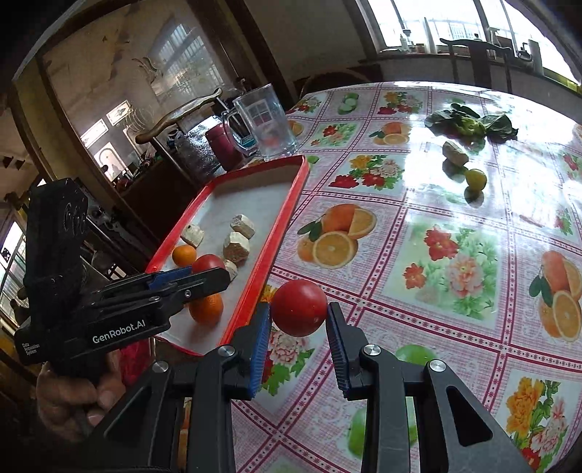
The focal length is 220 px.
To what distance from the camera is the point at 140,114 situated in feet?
9.085

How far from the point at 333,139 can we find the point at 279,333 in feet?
1.208

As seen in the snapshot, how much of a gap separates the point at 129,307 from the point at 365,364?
4.60 inches

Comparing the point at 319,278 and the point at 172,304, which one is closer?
the point at 172,304

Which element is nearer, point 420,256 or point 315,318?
point 315,318

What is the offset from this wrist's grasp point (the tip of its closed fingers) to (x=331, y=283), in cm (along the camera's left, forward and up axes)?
(-2.9, 6.4, 0.7)

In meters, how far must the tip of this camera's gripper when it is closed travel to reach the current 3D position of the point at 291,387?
0.068

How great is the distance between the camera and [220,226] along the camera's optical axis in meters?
0.328

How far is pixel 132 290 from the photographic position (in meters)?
0.151

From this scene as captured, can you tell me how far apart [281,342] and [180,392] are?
11.8 cm

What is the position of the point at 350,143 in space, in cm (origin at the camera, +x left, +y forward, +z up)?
(-9.6, 35.8, 18.8)

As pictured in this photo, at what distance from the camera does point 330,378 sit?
0.140 meters

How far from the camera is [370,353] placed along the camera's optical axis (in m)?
0.076

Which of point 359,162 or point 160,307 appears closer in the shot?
point 160,307

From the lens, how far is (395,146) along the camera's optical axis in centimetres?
30.4

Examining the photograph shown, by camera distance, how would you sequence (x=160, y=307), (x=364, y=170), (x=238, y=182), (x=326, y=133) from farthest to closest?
(x=326, y=133)
(x=238, y=182)
(x=364, y=170)
(x=160, y=307)

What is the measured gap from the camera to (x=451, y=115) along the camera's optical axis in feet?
0.866

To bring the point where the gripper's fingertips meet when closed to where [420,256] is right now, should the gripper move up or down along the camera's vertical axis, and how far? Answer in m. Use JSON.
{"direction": "up", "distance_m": 0.031}

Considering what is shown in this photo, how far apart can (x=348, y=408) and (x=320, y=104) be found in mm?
581

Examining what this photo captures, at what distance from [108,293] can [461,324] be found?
27.0 cm

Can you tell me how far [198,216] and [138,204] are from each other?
96.1 centimetres

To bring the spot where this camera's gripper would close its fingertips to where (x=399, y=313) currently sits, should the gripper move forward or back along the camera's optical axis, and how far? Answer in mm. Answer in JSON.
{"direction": "forward", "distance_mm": 23}

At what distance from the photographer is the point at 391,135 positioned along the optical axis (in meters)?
0.330

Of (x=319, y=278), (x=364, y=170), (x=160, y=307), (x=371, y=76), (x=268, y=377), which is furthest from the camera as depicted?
(x=371, y=76)

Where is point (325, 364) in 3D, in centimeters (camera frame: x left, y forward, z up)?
(-2.1, 14.9, -8.4)

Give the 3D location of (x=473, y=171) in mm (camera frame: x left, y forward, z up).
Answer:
(-199, 181, 88)

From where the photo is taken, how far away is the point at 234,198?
0.369 metres
